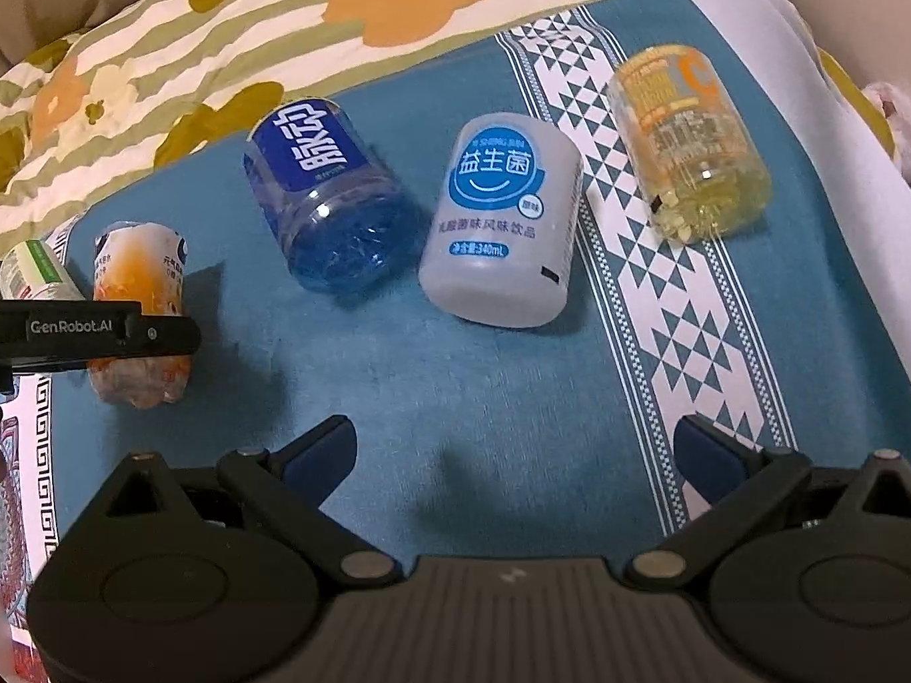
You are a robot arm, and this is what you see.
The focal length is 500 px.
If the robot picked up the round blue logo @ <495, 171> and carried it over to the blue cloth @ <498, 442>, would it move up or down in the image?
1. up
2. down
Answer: 2
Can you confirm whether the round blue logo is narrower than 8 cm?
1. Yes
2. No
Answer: 1
